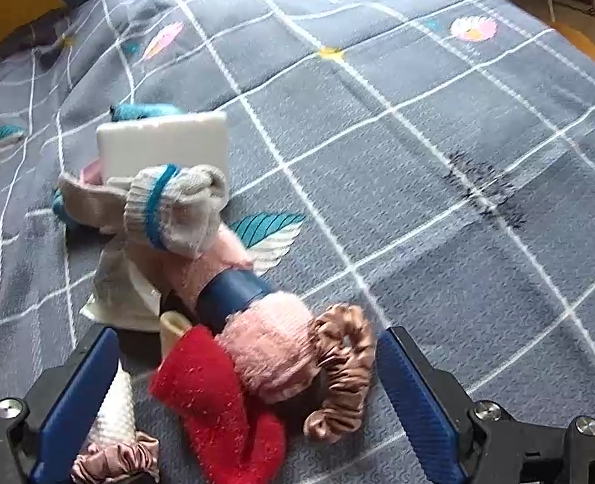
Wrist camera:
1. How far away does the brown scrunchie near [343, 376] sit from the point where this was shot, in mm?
~175 mm
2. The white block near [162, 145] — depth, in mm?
~257 mm
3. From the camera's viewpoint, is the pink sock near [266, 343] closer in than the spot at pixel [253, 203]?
yes
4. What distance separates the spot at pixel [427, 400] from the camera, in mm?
~85 mm
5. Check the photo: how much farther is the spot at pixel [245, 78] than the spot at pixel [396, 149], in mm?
~74 mm
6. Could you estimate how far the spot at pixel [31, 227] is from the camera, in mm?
~325 mm
